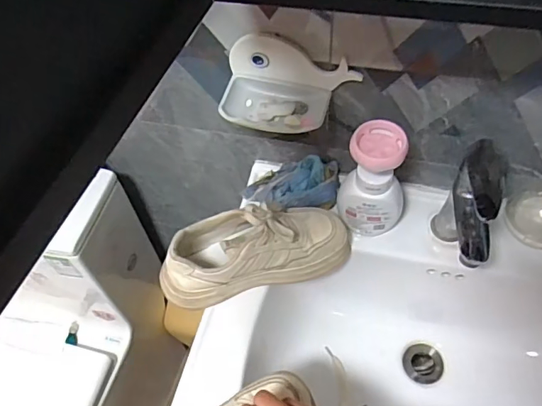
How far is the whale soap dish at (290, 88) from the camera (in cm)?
57.8
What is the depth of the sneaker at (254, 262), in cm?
60.9
